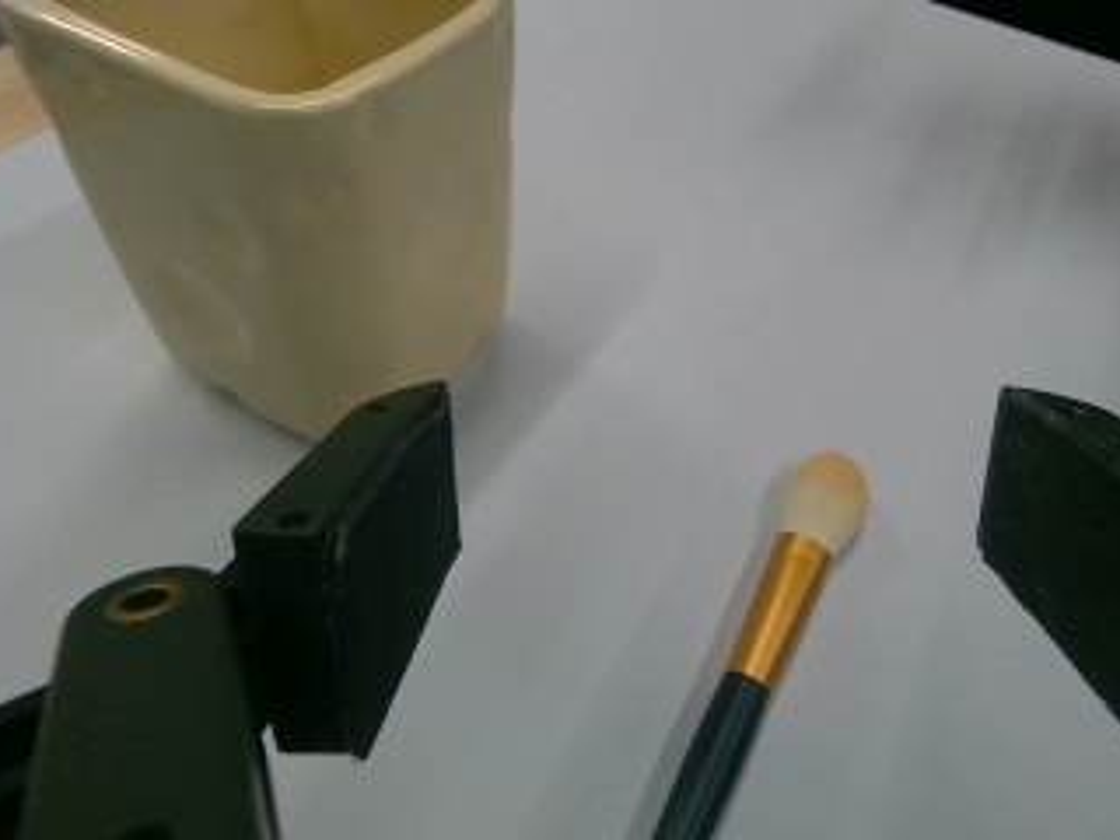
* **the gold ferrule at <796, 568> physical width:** 0.015 m
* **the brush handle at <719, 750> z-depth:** 0.173 m
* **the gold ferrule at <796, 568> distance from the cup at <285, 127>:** 0.157 m
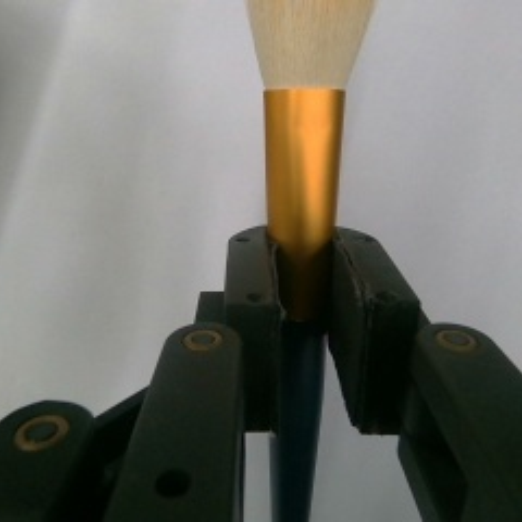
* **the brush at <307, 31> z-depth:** 0.072 m
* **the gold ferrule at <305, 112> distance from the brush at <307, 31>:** 0.012 m
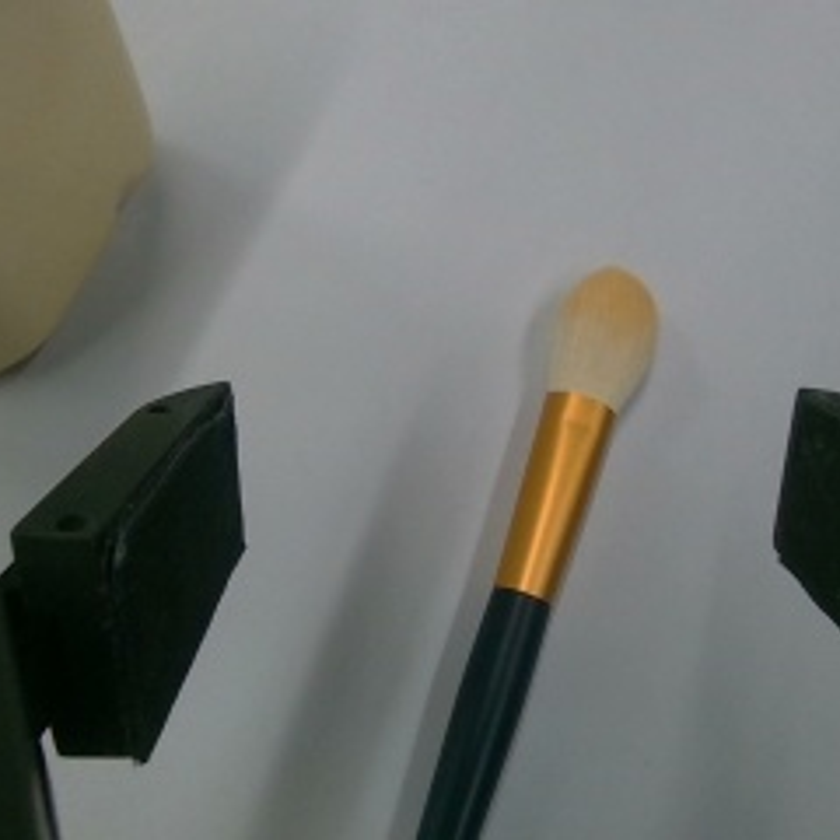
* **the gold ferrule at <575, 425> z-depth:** 0.164 m
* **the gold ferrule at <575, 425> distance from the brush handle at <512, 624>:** 0.045 m
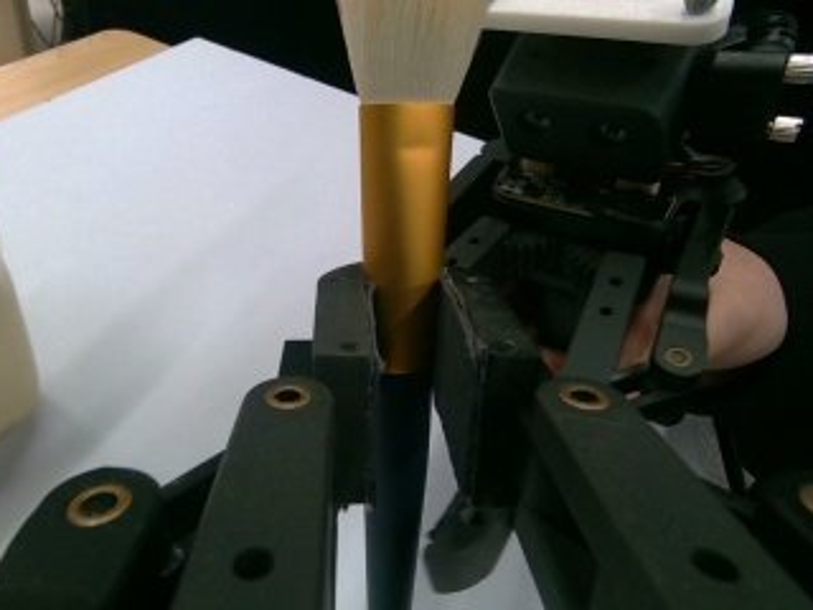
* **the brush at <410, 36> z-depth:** 0.074 m
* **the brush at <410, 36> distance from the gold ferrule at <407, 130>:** 0.012 m
